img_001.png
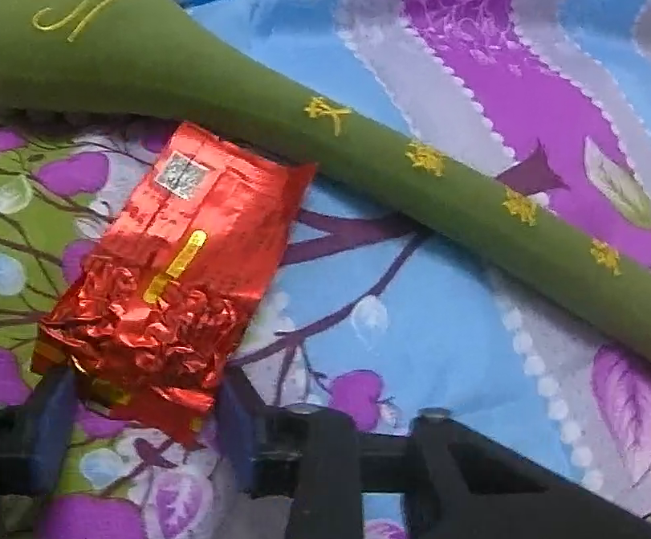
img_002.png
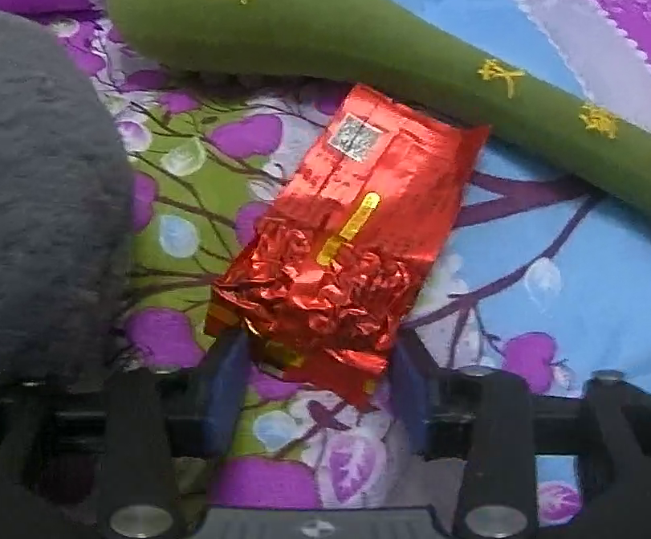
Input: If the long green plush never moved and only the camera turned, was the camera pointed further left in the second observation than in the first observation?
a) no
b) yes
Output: b) yes
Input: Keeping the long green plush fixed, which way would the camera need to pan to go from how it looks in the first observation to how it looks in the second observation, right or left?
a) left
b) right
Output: a) left
